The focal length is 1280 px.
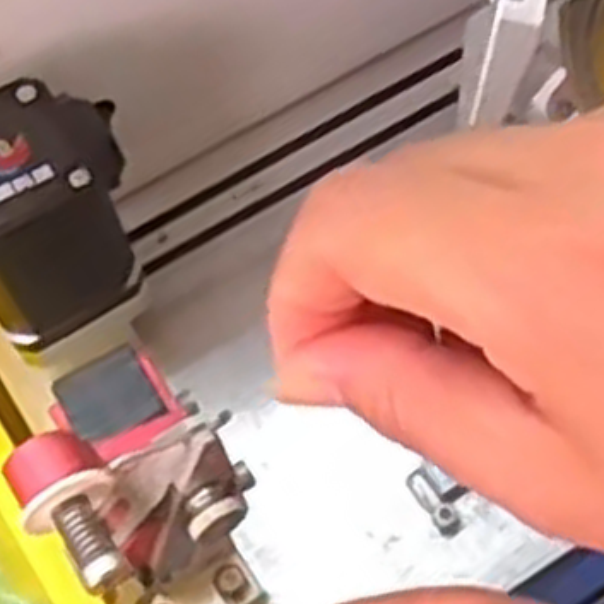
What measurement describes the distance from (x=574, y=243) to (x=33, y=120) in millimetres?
182

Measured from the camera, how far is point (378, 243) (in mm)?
214

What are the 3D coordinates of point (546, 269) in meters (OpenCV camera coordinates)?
(0.038, -0.005, 0.196)

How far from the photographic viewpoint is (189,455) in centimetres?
25.0

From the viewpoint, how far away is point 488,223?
7.94 inches

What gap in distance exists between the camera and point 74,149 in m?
0.33

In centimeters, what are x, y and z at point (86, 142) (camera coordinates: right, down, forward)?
(-5.5, -4.1, 33.2)

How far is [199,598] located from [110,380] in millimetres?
97

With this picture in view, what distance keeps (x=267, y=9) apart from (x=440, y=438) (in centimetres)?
20.6

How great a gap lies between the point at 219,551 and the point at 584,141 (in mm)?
194

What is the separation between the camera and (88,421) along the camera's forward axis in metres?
0.28

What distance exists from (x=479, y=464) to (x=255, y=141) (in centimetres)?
20.9

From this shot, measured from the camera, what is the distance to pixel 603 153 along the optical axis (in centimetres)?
20.3

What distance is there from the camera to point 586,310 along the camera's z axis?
19.4 centimetres

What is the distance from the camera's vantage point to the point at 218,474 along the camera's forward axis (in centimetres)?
25.7

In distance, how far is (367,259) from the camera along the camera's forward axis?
21.7cm

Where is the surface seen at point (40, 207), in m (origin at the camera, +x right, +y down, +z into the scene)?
(-0.065, -0.024, 0.325)

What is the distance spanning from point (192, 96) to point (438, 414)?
202 millimetres
